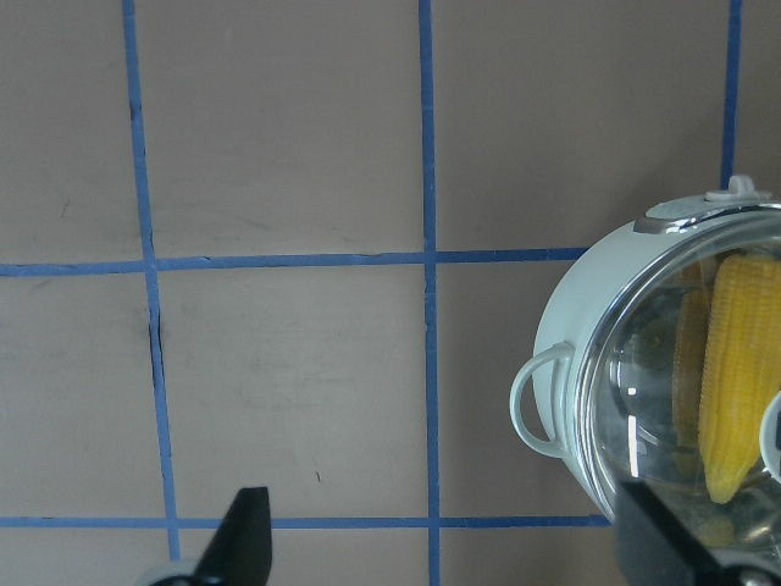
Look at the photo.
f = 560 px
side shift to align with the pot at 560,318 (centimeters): right by 10.4
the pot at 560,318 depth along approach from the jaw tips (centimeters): 23.8
